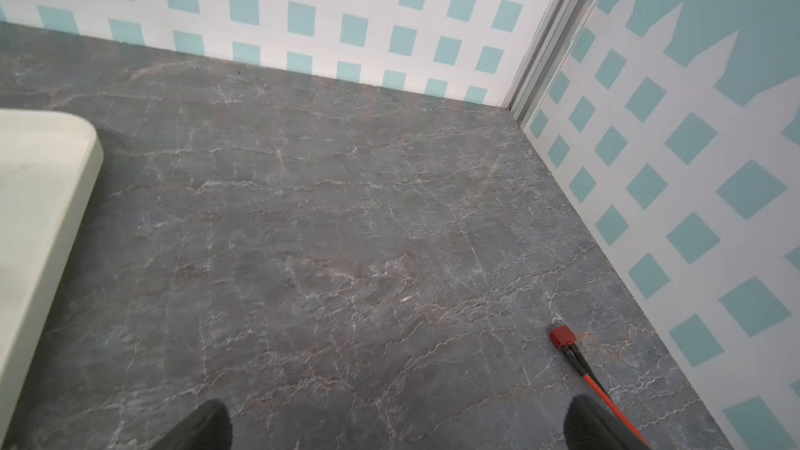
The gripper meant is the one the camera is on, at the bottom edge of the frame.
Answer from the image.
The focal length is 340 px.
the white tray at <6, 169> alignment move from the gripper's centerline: 24.0cm to the left; 2.6cm up.
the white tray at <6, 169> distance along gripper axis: 14.0cm.
